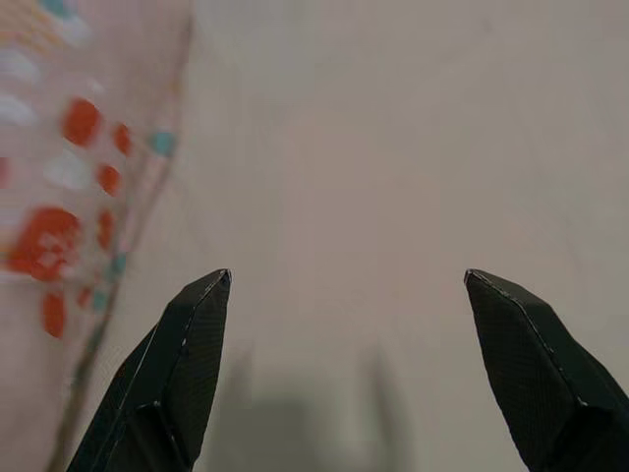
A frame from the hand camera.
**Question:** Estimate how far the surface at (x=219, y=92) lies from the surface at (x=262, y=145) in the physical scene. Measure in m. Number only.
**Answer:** 0.105

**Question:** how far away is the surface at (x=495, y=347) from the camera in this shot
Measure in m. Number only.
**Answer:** 0.092

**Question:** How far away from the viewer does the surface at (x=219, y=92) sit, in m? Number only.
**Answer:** 0.384

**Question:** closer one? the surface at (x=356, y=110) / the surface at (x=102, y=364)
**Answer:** surface at (x=102, y=364)

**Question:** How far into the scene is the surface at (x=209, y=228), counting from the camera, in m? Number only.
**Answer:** 0.267

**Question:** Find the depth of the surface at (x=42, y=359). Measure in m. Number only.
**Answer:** 0.196

